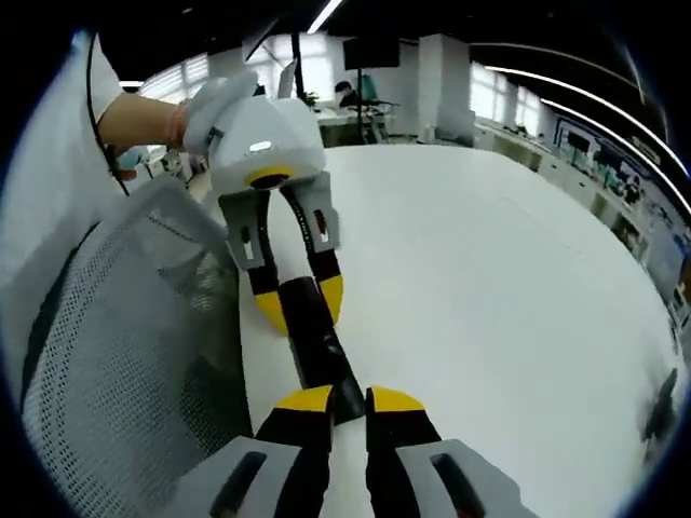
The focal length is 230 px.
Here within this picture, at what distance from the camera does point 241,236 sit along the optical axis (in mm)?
173

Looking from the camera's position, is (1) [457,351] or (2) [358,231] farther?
(2) [358,231]

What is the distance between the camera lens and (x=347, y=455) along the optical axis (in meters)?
0.130

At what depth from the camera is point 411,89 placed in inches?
102.00

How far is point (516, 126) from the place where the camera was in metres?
2.627

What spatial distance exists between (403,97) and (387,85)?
322 millimetres

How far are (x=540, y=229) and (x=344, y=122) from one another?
1832mm

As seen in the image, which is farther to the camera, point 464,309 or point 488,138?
point 488,138

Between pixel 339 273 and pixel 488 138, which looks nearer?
pixel 339 273

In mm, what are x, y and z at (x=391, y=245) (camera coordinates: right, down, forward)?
(59, -38, 301)

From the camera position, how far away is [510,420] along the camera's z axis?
132mm

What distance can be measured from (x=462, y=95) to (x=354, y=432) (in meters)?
3.723

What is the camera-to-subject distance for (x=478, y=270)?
266 millimetres

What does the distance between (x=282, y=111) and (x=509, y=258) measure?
13.45 inches

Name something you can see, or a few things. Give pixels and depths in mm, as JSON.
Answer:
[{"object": "remote control", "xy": [315, 340], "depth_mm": 190}]

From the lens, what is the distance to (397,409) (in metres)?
0.082

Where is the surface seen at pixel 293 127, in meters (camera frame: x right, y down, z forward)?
(-0.027, -0.074, 0.095)

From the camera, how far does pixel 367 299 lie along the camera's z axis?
0.238 m
